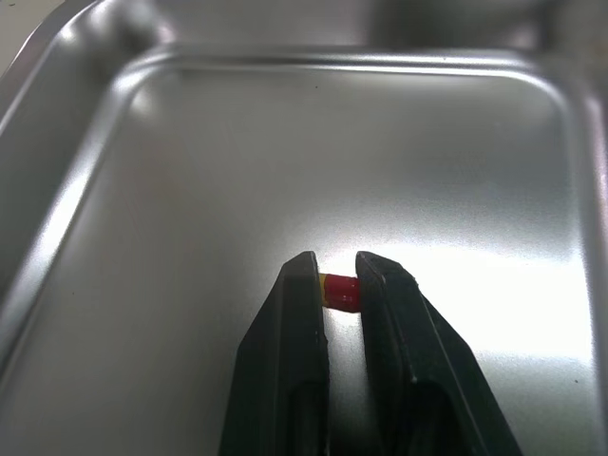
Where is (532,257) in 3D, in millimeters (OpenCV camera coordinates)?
(58, 8, 96)

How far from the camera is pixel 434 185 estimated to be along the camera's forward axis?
0.109 metres

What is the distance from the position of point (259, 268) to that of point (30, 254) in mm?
68

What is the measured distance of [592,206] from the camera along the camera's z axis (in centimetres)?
9.8

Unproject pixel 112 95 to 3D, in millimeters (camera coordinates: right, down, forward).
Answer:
(-73, -50, 141)

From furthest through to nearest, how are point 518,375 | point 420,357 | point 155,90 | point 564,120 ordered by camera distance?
point 155,90 → point 564,120 → point 518,375 → point 420,357

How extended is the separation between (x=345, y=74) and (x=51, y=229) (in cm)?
11.0

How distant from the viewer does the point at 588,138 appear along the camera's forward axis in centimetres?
10.7

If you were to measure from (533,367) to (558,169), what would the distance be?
5.6cm

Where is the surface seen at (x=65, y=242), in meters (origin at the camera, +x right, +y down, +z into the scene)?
(-0.075, 0.005, 0.115)

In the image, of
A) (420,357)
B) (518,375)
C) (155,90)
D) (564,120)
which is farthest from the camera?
(155,90)

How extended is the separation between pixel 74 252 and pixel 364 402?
9.5cm

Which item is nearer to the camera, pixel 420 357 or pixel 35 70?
pixel 420 357

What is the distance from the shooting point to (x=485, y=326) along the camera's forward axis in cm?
9.0

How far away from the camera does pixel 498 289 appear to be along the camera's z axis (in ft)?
0.307

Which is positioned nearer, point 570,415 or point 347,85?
point 570,415

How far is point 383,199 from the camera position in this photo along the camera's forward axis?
0.110 m

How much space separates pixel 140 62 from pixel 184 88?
0.076 ft

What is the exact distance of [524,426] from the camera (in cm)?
8.0

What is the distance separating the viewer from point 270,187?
0.116 metres

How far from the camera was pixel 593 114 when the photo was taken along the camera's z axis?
0.358 feet

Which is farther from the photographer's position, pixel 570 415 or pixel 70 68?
pixel 70 68

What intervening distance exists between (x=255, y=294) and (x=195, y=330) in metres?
0.018
